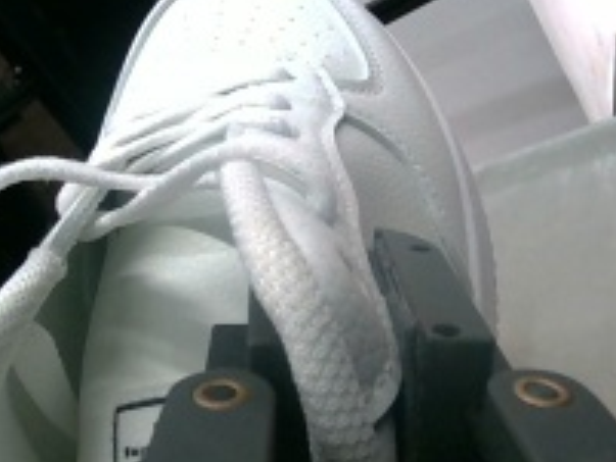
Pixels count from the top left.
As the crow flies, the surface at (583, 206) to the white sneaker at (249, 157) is twenty-four centimetres.
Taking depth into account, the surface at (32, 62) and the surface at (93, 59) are thirteen centimetres apart.
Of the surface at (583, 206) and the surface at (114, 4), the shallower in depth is the surface at (583, 206).
